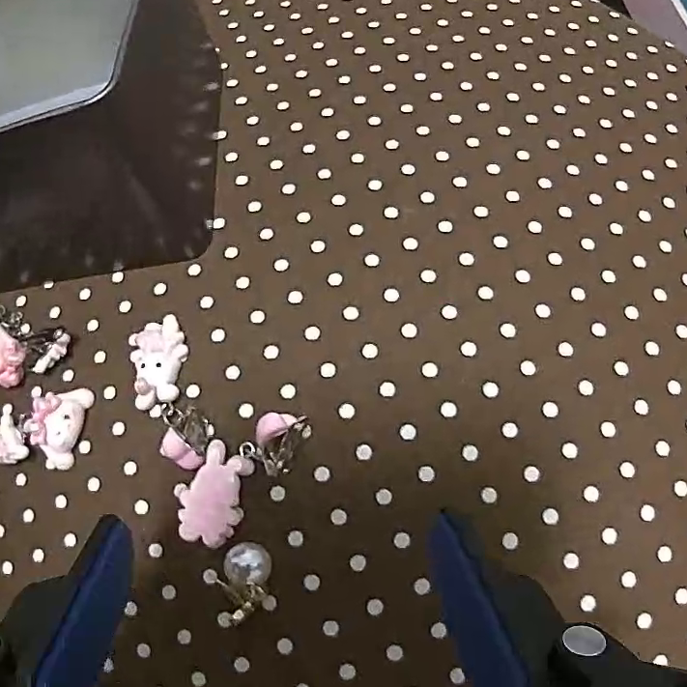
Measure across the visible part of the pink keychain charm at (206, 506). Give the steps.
Actual size ≈ 2.6 cm
Opposite edges: (184, 540), (242, 455)
Apparent size = √((242 - 184)² + (540 - 455)²) = 103 px
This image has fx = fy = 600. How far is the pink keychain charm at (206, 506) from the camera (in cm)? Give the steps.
Distance from the camera = focal length × actual size / apparent size = 600 × 2.6 / 103 = 15.1 cm
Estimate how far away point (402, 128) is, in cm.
17.9
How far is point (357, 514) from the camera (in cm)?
14.4
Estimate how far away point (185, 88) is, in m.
0.16
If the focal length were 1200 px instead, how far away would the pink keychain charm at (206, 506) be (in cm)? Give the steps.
Distance from the camera = focal length × actual size / apparent size = 1200 × 2.6 / 103 = 30.3 cm
